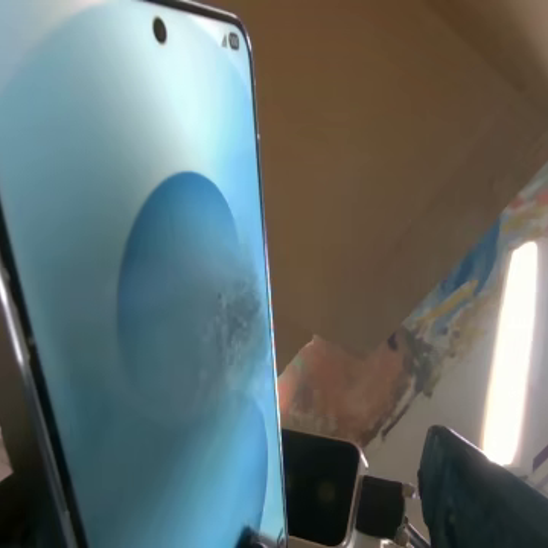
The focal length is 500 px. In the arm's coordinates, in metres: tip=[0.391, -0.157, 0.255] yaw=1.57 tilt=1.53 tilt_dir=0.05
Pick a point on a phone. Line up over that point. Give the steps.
Phone: pixel (79, 98)
Spot straight below the gripper: (193, 411)
Gap right in the picture ≈ 0.039 m (measured in the arm's xy plane; from this camera angle, the point appears left of the landing spot)
Gap up in the picture ≈ 0.008 m
Picture right, in the arm's axes = (cos(yaw), sin(yaw)) = (cos(1.57), sin(1.57)) = (0.001, 1.000)
Picture up, in the arm's axes = (-sin(yaw), cos(yaw)) = (-1.000, 0.001)
Move = gap right × picture right + gap up × picture up = 0.039 × (0.001, 1.000) + 0.008 × (-1.000, 0.001) = (-0.008, 0.039) m
New position = tip + move = (0.391, -0.157) + (-0.008, 0.039) = (0.383, -0.118) m
Length of the move = √((-0.008)² + 0.039²) = 0.040 m
Lined up already (within 0.02 m)? 0.040 ≥ 0.02, so no
